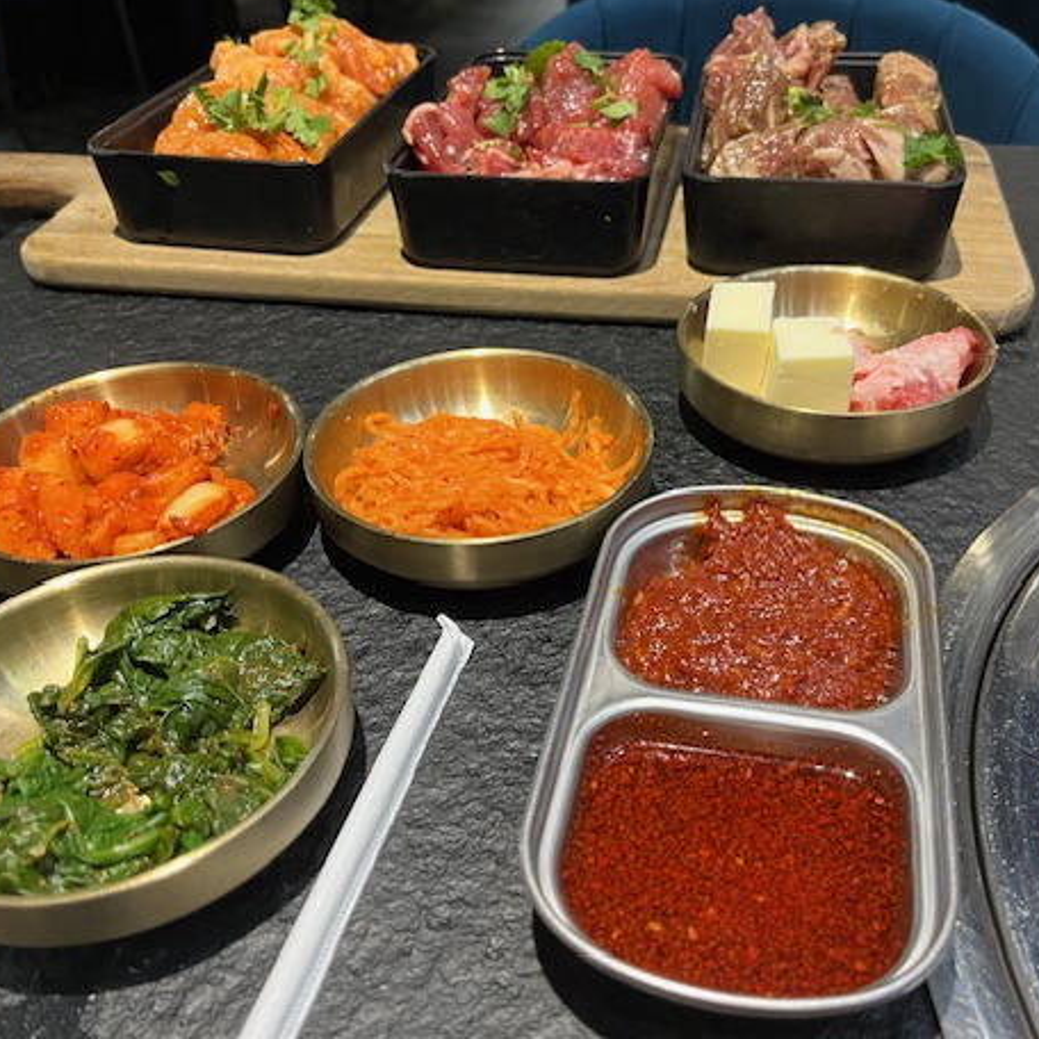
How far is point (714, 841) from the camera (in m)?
0.27
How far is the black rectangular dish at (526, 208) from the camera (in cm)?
50.0
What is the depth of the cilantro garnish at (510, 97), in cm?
56.6
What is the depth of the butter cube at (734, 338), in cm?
41.3
